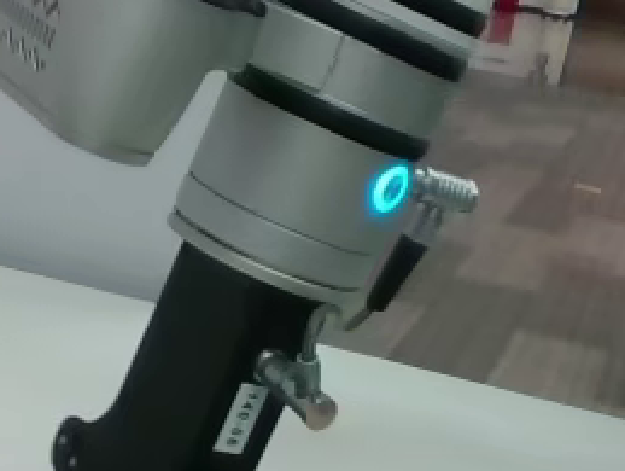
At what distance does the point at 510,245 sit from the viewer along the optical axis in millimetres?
4244

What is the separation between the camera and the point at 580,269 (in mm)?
4109

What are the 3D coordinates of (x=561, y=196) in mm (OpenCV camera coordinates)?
(846, -129, 5097)

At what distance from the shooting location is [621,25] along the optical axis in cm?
690.4

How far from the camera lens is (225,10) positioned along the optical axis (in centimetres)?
36.9

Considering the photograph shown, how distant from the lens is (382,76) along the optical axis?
0.389 metres

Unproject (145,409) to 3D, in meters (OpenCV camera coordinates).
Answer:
(-0.048, 0.050, 0.419)

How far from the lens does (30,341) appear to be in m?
0.796

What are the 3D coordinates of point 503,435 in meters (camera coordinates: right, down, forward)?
(0.101, 0.106, 0.777)

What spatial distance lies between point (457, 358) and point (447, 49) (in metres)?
2.763

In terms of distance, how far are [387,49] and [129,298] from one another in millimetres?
540

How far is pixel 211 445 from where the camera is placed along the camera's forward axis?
41.2cm

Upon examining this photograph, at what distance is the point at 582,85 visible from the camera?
6.965 m

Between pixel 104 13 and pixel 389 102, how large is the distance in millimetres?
83

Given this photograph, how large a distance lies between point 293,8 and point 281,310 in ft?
0.268

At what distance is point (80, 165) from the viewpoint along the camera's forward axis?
931 millimetres
